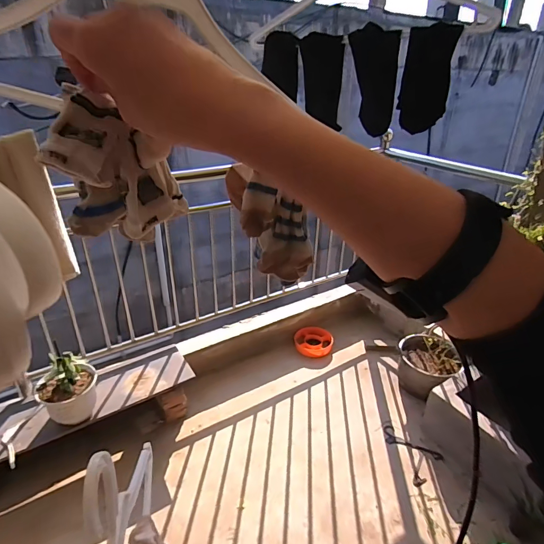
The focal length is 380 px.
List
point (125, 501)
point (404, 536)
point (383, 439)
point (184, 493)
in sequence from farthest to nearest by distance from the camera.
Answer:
1. point (383, 439)
2. point (184, 493)
3. point (404, 536)
4. point (125, 501)

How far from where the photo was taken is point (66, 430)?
1.692 m

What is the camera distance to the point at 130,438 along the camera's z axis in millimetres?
1948

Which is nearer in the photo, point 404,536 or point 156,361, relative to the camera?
point 404,536

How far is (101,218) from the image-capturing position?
1.129 feet

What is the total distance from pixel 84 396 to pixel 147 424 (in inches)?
17.06

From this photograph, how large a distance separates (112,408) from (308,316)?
1.248 m

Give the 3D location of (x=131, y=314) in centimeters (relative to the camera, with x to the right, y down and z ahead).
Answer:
(-76.5, 22.8, 205.7)

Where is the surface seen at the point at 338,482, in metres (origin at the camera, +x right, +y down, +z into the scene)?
(0.298, 0.945, 1.701)

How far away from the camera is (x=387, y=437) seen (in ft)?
6.264

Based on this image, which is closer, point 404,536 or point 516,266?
point 516,266

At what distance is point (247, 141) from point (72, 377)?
1.682 m

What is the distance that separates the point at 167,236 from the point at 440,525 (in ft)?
5.828

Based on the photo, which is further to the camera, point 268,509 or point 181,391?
point 181,391

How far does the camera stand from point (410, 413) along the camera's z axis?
6.573ft

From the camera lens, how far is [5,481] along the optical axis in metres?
1.717

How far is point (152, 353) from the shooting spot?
6.954 ft

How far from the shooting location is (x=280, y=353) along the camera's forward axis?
246.9 centimetres

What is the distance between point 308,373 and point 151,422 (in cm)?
91.4

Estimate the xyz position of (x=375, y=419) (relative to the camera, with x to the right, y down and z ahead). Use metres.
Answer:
(0.557, 0.791, 2.032)

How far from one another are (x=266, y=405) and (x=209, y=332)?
538 millimetres

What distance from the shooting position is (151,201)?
0.356m

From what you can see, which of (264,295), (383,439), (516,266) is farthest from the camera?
(264,295)
